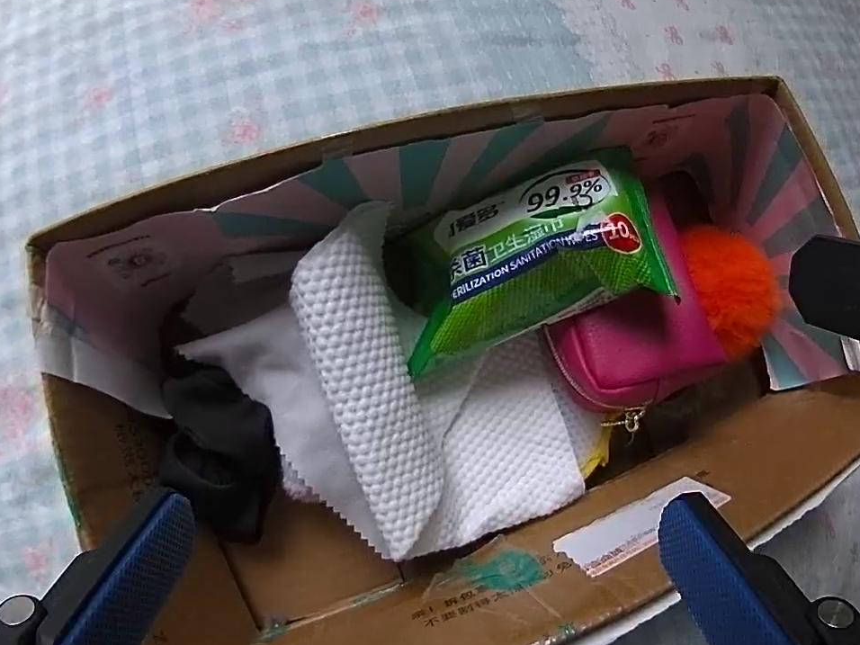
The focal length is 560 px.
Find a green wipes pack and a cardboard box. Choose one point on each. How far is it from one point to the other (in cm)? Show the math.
Green wipes pack: pixel (500, 266), depth ~ 20.0 cm
Cardboard box: pixel (295, 632), depth ~ 20.5 cm
Difference in the image plane ~ 17.1 cm
Depth difference = 20.5 - 20.0 = 0.5 cm
Distance = sqrt(difference in the image plane**2 + depth difference**2) = sqrt(17.1**2 + 0.5**2) = 17.1 cm
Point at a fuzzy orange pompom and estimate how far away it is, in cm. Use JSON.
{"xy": [735, 282], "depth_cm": 22.3}
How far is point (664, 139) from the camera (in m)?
0.228
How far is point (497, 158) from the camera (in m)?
0.203
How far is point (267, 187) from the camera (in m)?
0.171
